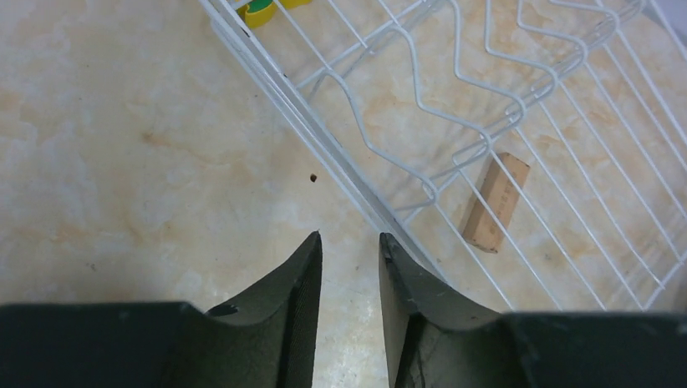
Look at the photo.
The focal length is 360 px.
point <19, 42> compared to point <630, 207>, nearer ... Point <19, 42>.
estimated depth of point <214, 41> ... 9.5 inches.
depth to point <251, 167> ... 9.4 inches.
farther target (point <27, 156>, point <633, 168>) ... Point <633, 168>.
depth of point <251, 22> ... 9.4 inches.
